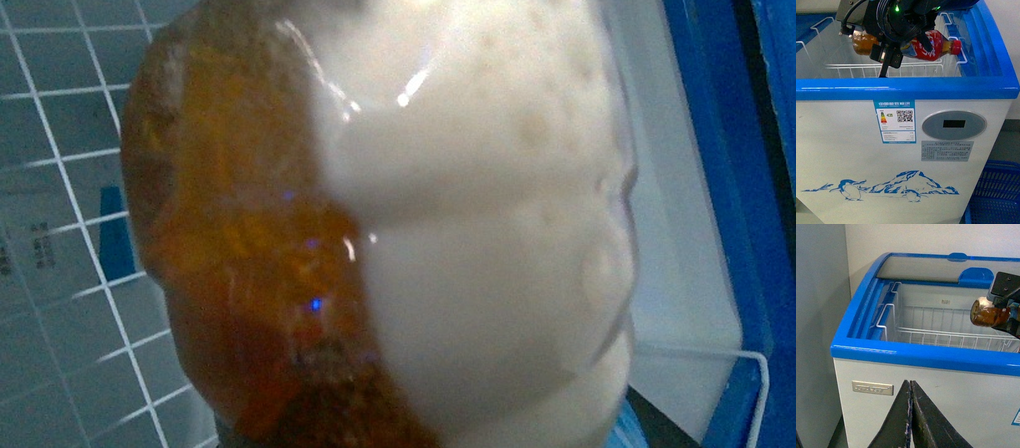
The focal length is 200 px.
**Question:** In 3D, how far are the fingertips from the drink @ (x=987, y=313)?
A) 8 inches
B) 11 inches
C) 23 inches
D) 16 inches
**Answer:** B

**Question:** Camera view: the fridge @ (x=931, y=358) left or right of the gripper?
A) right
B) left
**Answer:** A

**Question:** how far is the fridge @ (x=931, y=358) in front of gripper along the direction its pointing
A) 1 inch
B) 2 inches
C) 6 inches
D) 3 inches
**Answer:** C

